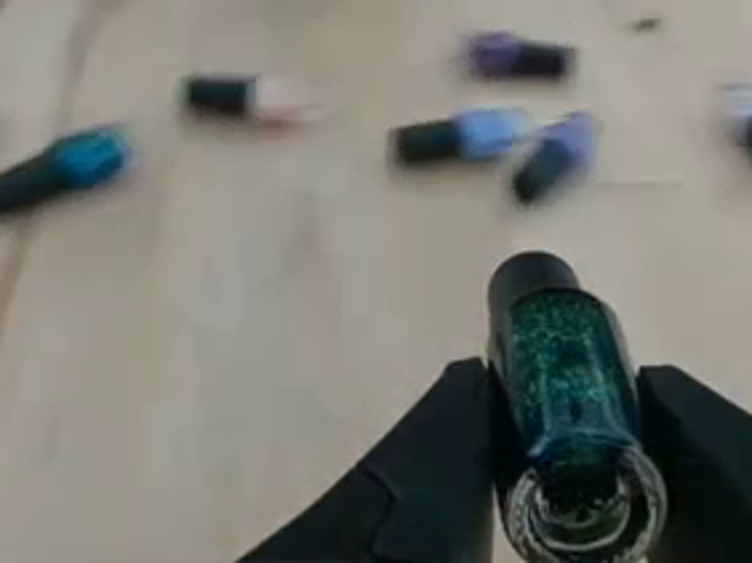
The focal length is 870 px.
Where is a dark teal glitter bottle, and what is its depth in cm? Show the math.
Location: (580, 473)
Endpoints: (508, 431), (636, 394)
Size in pixels = √((636 − 508)² + (431 − 394)²) = 133 px
Physical size ≈ 1.4 cm
Depth = focal length × physical size ÷ size in pixels = 870 × 1.4 ÷ 133 = 9.2 cm
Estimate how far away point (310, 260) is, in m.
0.334
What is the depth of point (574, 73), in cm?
46.3
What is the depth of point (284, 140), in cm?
38.7
